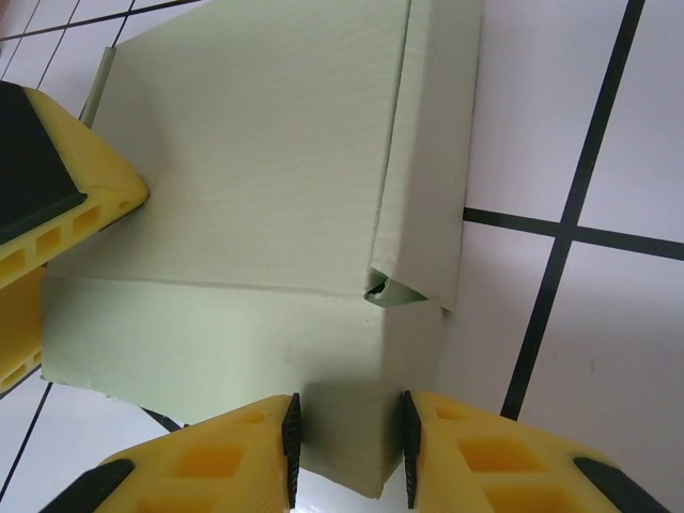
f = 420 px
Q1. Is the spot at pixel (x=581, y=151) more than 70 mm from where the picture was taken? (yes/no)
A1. yes

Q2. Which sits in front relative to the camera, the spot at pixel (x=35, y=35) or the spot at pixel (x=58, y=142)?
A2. the spot at pixel (x=58, y=142)

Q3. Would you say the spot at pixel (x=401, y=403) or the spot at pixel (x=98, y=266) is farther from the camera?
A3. the spot at pixel (x=98, y=266)

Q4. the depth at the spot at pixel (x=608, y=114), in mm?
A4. 108 mm

